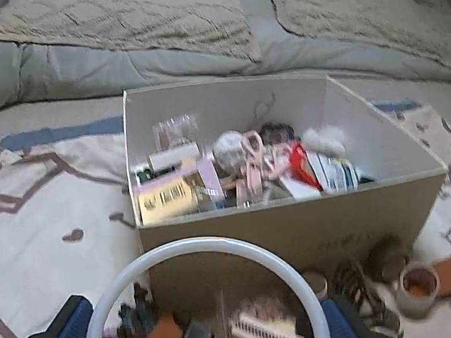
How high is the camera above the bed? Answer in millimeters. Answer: 258 mm.
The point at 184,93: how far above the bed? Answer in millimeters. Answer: 86 mm.
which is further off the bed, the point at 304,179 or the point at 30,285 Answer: The point at 304,179.
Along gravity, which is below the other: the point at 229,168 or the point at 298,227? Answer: The point at 229,168.
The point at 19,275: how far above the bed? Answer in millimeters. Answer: 0 mm.
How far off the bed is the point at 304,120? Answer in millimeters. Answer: 32 mm.
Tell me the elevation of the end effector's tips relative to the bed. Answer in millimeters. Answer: 145 mm.
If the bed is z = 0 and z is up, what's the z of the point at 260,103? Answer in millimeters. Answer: 67 mm.
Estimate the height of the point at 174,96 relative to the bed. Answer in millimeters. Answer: 83 mm.
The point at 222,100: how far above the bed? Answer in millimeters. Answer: 72 mm.
